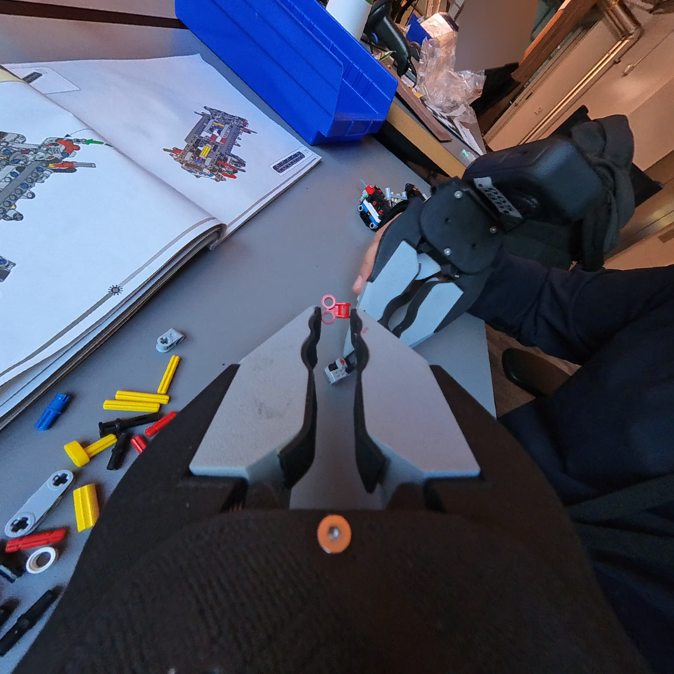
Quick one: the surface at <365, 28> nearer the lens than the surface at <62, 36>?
No

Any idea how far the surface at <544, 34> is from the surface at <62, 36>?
397.6 centimetres

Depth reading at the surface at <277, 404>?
It's roughly 8.0 centimetres from the lens.

